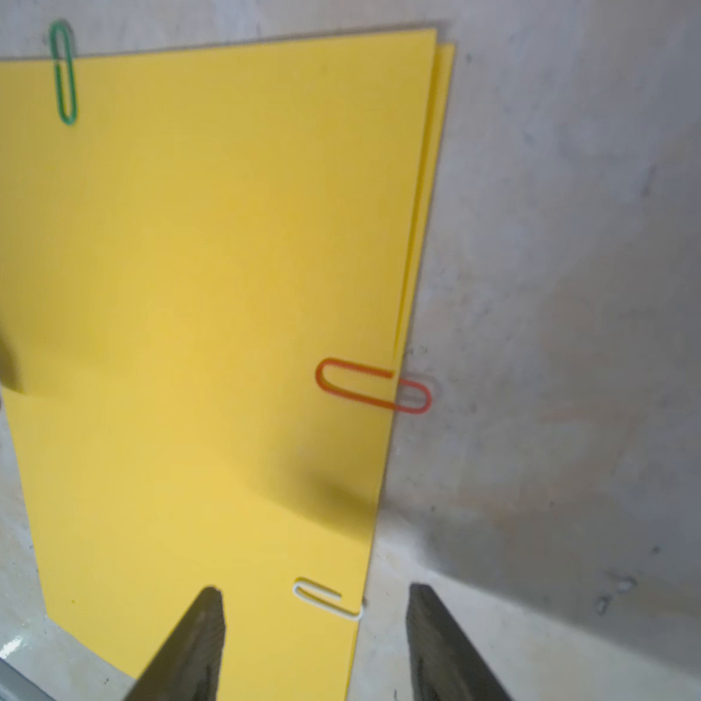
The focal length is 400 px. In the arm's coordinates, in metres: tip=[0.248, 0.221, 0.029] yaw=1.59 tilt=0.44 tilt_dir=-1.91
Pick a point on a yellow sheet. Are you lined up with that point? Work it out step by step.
Yellow sheet: at (197, 235)
Spot straight below the gripper: (347, 544)
Gap right in the image ≈ -0.042 m
Gap up in the image ≈ 0.076 m
Image right, in the arm's axes = (cos(yaw), sin(yaw)) = (cos(1.59), sin(1.59)) = (-0.019, 1.000)
Image up, in the arm's axes = (-sin(yaw), cos(yaw)) = (-1.000, -0.019)
Move = gap right · image right + gap up · image up = -0.042 · (-0.019, 1.000) + 0.076 · (-1.000, -0.019) = (-0.075, -0.043) m
New position = tip + move = (0.248, 0.221) + (-0.075, -0.043) = (0.173, 0.178) m
Distance to move = √((-0.075)² + (-0.043)²) = 0.086 m
Lined up (within 0.02 m)? 0.086 ≥ 0.02, so no
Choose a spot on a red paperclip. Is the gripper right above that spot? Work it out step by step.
Red paperclip: at (327, 386)
Spot straight below the gripper: (347, 544)
Gap right in the image ≈ -0.006 m
Gap up in the image ≈ 0.043 m
Image right, in the arm's axes = (cos(yaw), sin(yaw)) = (cos(1.59), sin(1.59)) = (-0.019, 1.000)
Image up, in the arm's axes = (-sin(yaw), cos(yaw)) = (-1.000, -0.019)
Move = gap right · image right + gap up · image up = -0.006 · (-0.019, 1.000) + 0.043 · (-1.000, -0.019) = (-0.043, -0.007) m
New position = tip + move = (0.248, 0.221) + (-0.043, -0.007) = (0.205, 0.214) m
Distance to move = √((-0.043)² + (-0.007)²) = 0.044 m
Lined up (within 0.02 m)? 0.044 ≥ 0.02, so no
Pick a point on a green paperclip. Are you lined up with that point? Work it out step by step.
Green paperclip: at (58, 25)
Spot straight below the gripper: (347, 544)
Gap right in the image ≈ -0.078 m
Gap up in the image ≈ 0.122 m
Image right, in the arm's axes = (cos(yaw), sin(yaw)) = (cos(1.59), sin(1.59)) = (-0.019, 1.000)
Image up, in the arm's axes = (-sin(yaw), cos(yaw)) = (-1.000, -0.019)
Move = gap right · image right + gap up · image up = -0.078 · (-0.019, 1.000) + 0.122 · (-1.000, -0.019) = (-0.121, -0.080) m
New position = tip + move = (0.248, 0.221) + (-0.121, -0.080) = (0.127, 0.141) m
Distance to move = √((-0.121)² + (-0.080)²) = 0.145 m
Lined up (within 0.02 m)? 0.145 ≥ 0.02, so no
